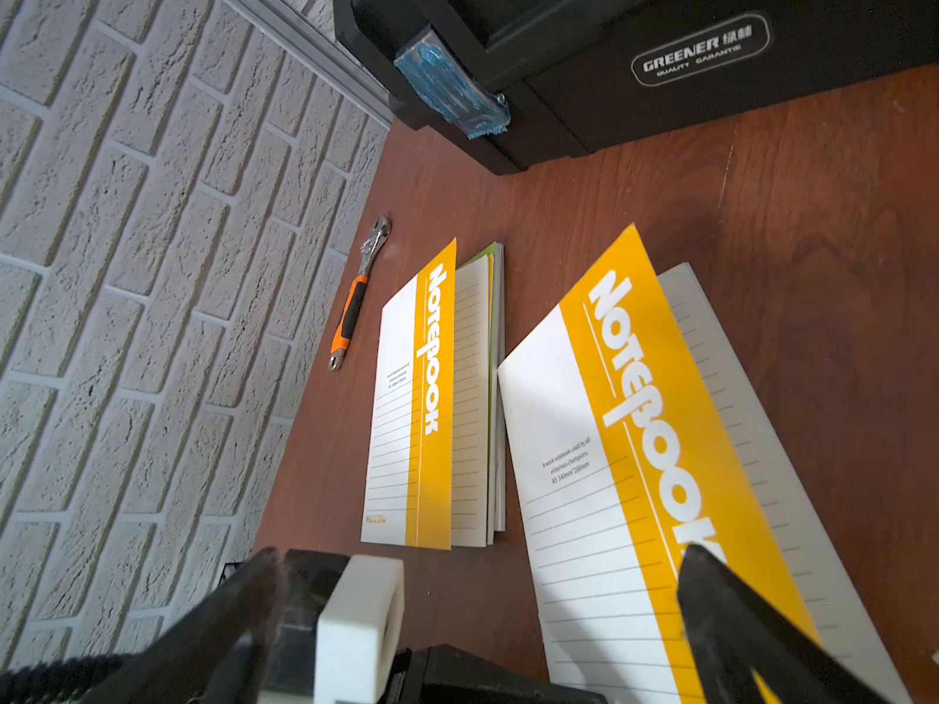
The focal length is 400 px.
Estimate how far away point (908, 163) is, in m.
0.166
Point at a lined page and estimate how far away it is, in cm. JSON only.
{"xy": [474, 294], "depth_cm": 31.8}
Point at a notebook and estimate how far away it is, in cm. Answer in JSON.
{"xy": [650, 460], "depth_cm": 19.0}
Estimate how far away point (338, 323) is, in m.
0.551
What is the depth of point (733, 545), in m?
0.154
